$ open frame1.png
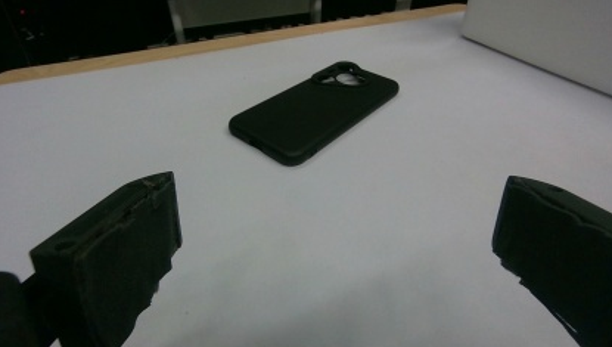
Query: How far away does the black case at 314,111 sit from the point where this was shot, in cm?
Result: 27.5
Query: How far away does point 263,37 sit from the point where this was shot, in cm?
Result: 48.7
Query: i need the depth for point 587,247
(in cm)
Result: 6.5
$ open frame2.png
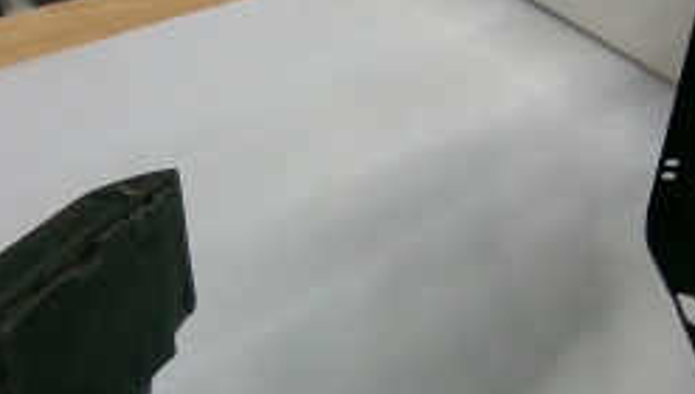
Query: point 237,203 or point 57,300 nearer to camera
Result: point 57,300
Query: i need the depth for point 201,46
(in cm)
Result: 36.5
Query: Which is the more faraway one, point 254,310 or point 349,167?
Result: point 349,167
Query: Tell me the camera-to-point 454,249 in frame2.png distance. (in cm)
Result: 25.3
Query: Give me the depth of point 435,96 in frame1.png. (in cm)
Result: 32.0
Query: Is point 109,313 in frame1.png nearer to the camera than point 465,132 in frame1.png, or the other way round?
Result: point 109,313 in frame1.png
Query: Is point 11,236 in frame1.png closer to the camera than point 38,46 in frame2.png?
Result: yep
